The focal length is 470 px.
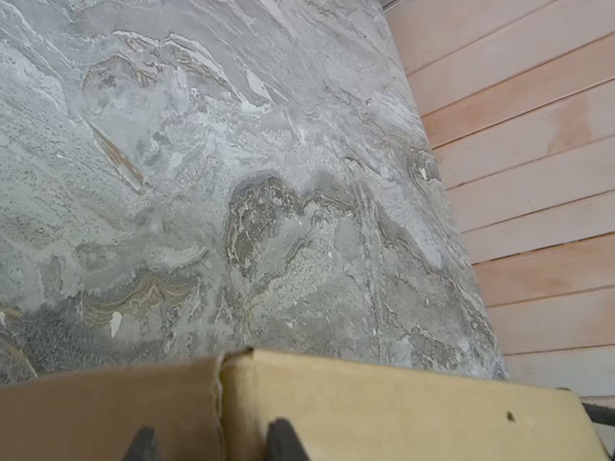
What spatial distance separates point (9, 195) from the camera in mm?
214

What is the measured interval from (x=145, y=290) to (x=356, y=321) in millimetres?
238

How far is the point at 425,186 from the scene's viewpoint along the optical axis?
2.319 feet

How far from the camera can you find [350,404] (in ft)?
0.429

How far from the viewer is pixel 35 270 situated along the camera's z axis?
0.219 meters

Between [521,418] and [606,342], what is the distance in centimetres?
64.1

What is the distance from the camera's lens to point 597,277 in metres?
0.767

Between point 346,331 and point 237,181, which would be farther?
point 346,331

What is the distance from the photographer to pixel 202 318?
0.306m

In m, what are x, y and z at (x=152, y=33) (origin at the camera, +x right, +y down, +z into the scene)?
(-0.117, -0.138, 0.325)

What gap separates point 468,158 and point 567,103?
0.146 metres

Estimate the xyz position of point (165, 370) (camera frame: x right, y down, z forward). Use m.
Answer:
(-0.034, 0.031, 0.109)

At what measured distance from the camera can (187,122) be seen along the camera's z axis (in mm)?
335

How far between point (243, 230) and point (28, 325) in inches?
6.97

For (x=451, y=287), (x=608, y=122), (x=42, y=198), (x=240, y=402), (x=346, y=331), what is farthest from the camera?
(x=608, y=122)

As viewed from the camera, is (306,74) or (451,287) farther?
(451,287)

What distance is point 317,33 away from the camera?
559 millimetres

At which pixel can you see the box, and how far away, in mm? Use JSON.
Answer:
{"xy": [410, 459], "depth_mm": 145}
